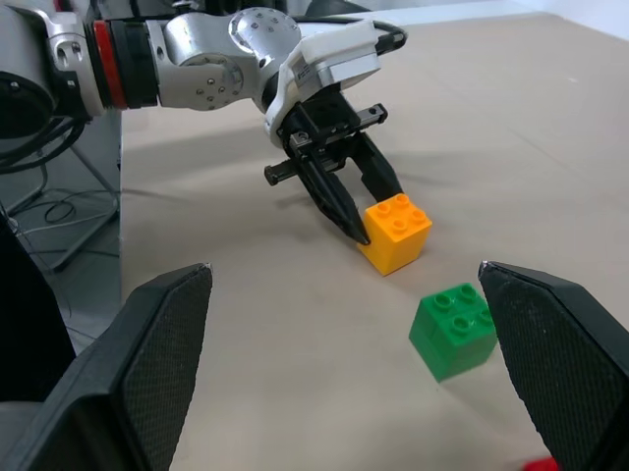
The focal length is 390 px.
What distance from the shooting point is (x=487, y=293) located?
100 millimetres

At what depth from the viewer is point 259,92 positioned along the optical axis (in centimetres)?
28.3

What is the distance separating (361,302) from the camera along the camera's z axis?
234 millimetres

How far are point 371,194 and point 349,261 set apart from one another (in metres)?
0.078

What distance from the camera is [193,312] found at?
86mm

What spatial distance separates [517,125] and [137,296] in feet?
1.406

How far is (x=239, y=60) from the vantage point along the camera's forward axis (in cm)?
26.4

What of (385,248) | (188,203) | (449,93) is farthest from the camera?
(449,93)

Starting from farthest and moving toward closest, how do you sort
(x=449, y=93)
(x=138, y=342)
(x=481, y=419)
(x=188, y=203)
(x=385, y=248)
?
(x=449, y=93) → (x=188, y=203) → (x=385, y=248) → (x=481, y=419) → (x=138, y=342)

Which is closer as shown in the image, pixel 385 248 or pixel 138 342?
pixel 138 342

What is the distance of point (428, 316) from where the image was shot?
19.3cm

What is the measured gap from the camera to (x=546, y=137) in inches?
14.99

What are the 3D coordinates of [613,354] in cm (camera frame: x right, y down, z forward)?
(4.8, 1.9, 6.1)

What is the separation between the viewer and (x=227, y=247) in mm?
272

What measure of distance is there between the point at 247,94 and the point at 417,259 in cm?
17.1

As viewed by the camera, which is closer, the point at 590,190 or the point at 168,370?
the point at 168,370

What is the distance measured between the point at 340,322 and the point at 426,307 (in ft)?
0.173

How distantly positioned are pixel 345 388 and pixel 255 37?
0.764 feet

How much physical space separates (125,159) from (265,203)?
155mm

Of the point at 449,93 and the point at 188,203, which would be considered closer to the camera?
the point at 188,203

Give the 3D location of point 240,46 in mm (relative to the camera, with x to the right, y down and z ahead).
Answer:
(-47, -129, 265)

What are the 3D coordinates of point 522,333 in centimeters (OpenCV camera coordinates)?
(4.6, 2.1, 8.2)

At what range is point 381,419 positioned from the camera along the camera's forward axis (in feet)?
0.599
